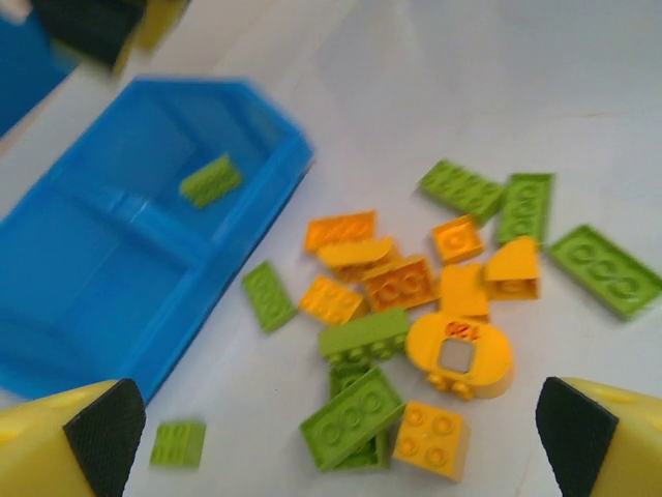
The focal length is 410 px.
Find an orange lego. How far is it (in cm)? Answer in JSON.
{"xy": [432, 435], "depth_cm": 22.0}
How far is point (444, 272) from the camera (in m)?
0.293
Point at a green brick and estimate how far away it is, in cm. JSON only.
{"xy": [603, 268], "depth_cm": 25.9}
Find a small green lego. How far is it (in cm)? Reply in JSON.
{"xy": [274, 310], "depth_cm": 34.8}
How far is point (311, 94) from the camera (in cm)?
51.7
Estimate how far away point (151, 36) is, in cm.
29.8
